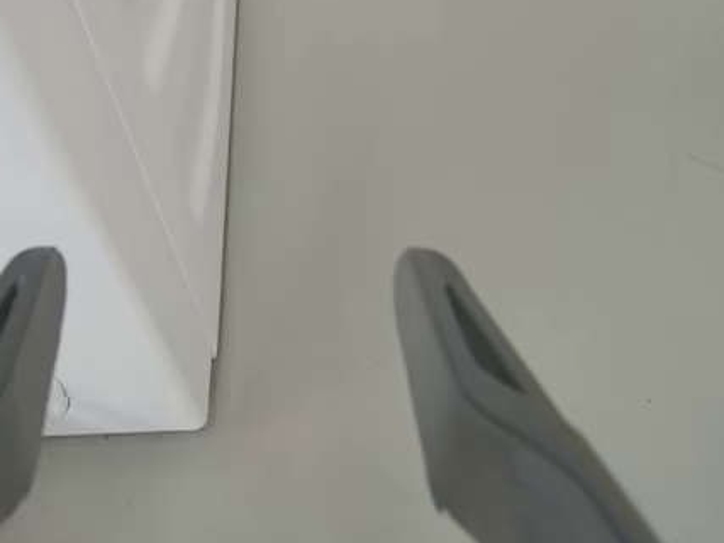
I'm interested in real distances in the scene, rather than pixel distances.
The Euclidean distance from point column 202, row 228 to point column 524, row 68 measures 27 cm.
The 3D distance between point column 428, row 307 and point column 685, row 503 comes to 37 cm.
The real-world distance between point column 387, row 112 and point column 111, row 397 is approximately 29 cm.
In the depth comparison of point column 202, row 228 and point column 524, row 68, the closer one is point column 202, row 228.
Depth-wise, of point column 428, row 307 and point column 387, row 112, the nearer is point column 428, row 307.
